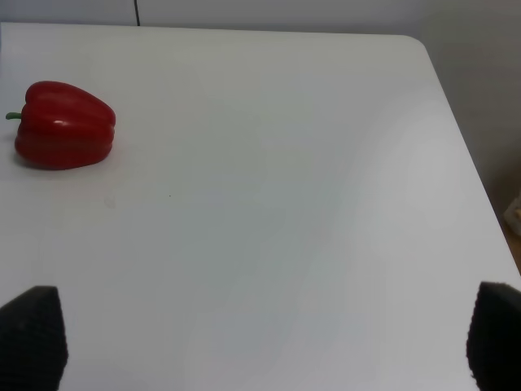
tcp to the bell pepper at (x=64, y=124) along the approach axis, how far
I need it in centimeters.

34.8 centimeters.

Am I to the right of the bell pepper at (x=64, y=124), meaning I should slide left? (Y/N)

Y.

